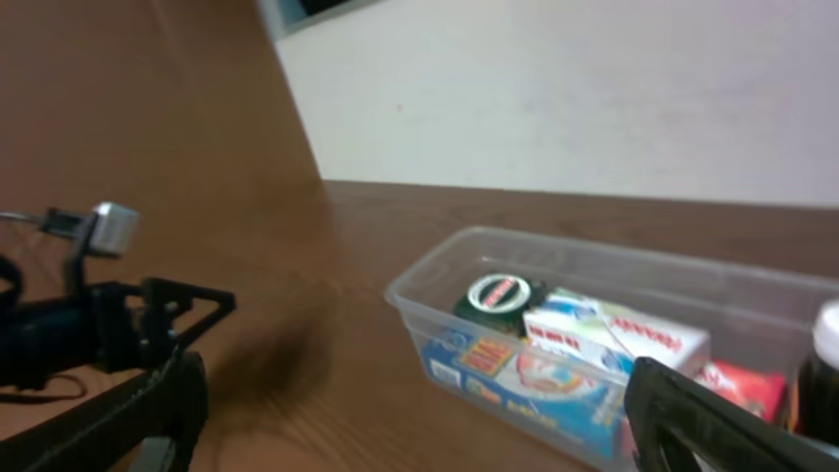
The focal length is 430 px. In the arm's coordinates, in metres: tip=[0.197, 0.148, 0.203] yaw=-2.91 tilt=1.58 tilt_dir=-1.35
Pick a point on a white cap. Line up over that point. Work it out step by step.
White cap: at (826, 329)
Going straight down, the gripper lands: below the image
Offset right in the image ≈ 0.174 m
Offset up in the image ≈ 0.096 m
Image right, in the arm's axes = (cos(yaw), sin(yaw)) = (cos(-2.91), sin(-2.91)) = (-0.973, -0.230)
Image up, in the arm's axes = (-sin(yaw), cos(yaw)) = (0.230, -0.973)
Move = offset right · image right + offset up · image up = 0.174 · (-0.973, -0.230) + 0.096 · (0.230, -0.973) = (-0.147, -0.133) m
New position = tip + move = (0.197, 0.148) + (-0.147, -0.133) = (0.050, 0.015) m
Length of the move = √((-0.147)² + (-0.133)²) = 0.198 m
Lined up before the move (within 0.02 m)? 0.198 ≥ 0.02, so no
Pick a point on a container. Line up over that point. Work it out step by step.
Container: at (753, 303)
Going straight down, the gripper lands: below the image
Offset right in the image ≈ 0.189 m
Offset up in the image ≈ 0.164 m
Image right, in the arm's axes = (cos(yaw), sin(yaw)) = (cos(-2.91), sin(-2.91)) = (-0.973, -0.230)
Image up, in the arm's axes = (-sin(yaw), cos(yaw)) = (0.230, -0.973)
Move = offset right · image right + offset up · image up = 0.189 · (-0.973, -0.230) + 0.164 · (0.230, -0.973) = (-0.146, -0.203) m
New position = tip + move = (0.197, 0.148) + (-0.146, -0.203) = (0.051, -0.055) m
Length of the move = √((-0.146)² + (-0.203)²) = 0.250 m
Lined up before the move (within 0.02 m)? 0.250 ≥ 0.02, so no
